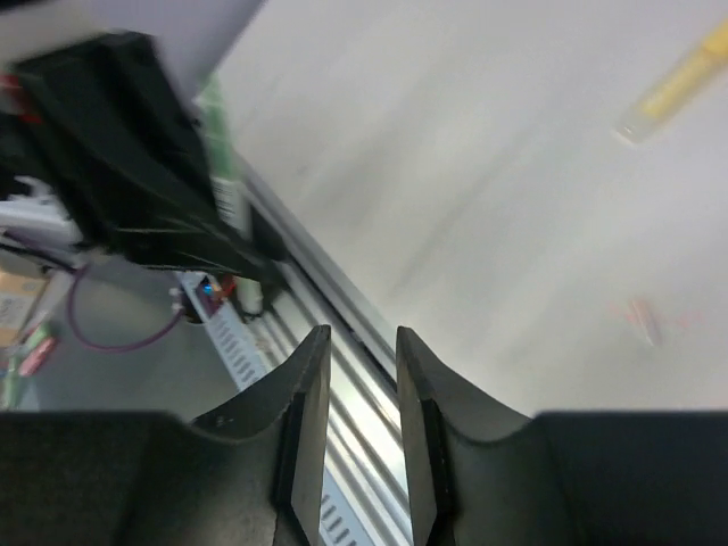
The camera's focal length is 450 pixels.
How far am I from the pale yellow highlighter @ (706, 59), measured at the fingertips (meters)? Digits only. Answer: 0.346
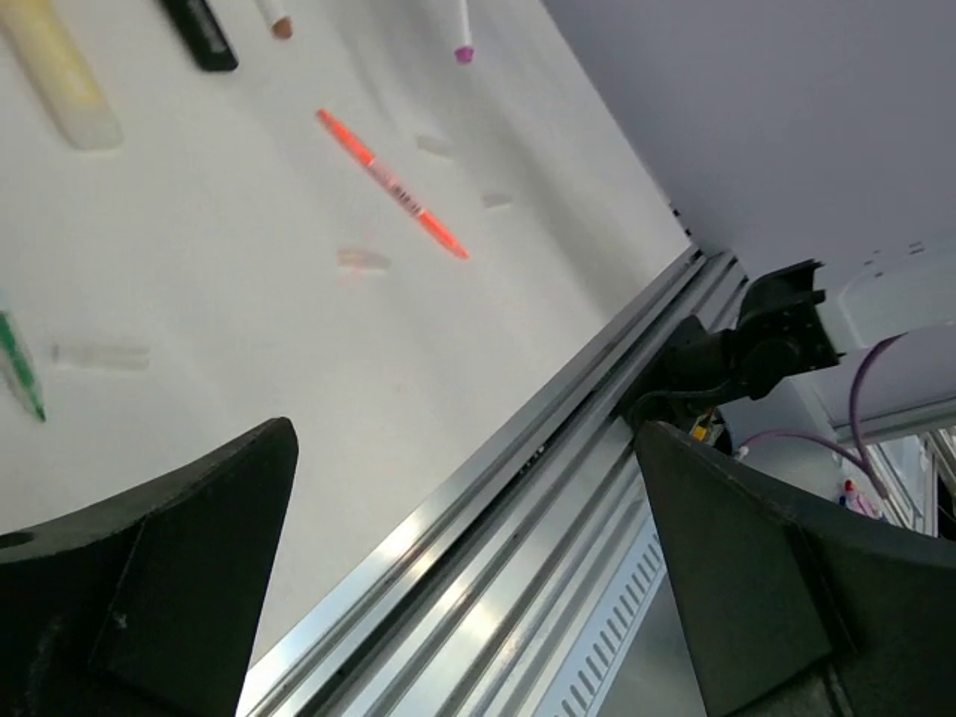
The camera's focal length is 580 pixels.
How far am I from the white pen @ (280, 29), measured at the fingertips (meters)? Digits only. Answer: 0.359
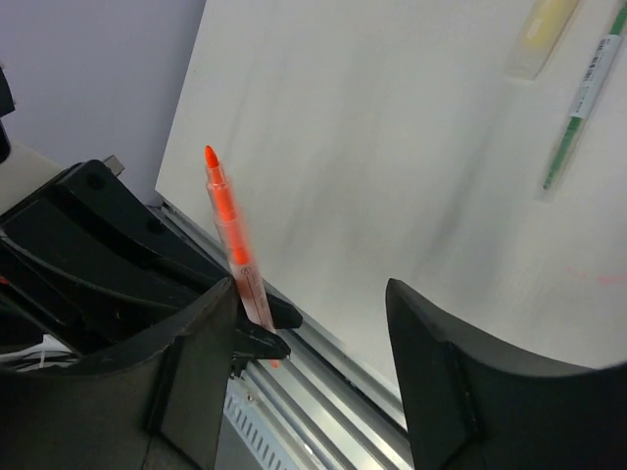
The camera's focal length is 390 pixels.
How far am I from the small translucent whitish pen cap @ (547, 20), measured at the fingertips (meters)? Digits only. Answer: 0.239
